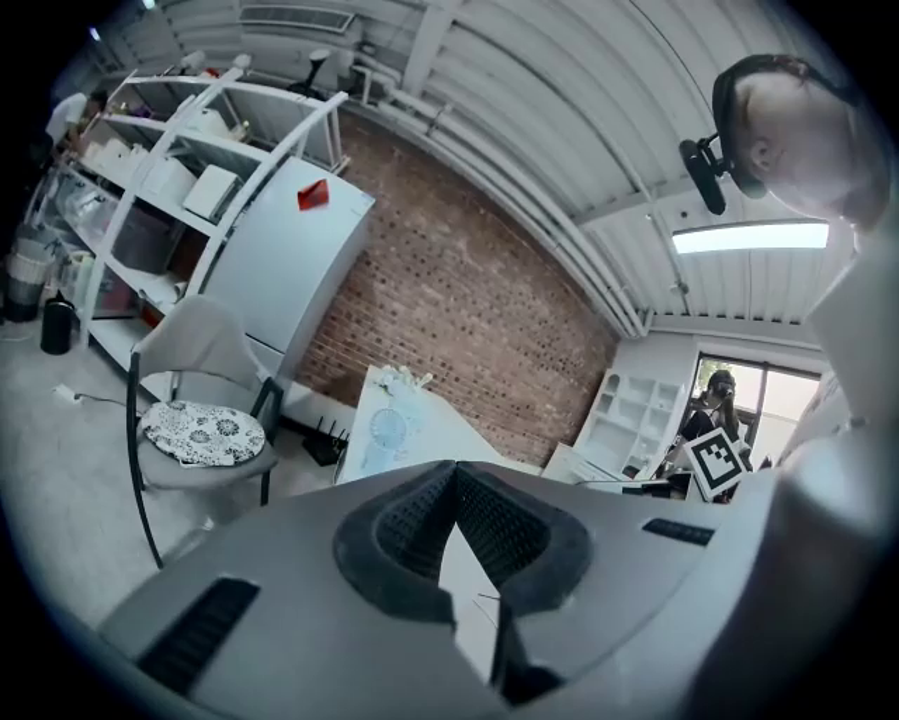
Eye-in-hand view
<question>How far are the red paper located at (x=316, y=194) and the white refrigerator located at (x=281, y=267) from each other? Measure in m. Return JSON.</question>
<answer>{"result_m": 0.377}</answer>
